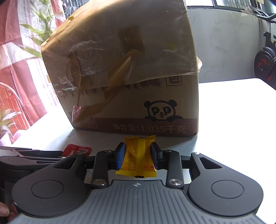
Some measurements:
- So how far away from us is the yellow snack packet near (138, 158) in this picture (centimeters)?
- 12.8 centimeters
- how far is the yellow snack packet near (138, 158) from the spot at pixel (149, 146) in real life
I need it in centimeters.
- 1.8 centimeters
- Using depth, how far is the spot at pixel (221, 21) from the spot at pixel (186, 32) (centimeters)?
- 155.3 centimeters
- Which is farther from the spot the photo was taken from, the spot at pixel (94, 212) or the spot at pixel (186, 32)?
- The spot at pixel (186, 32)
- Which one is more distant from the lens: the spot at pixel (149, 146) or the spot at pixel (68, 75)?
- The spot at pixel (68, 75)
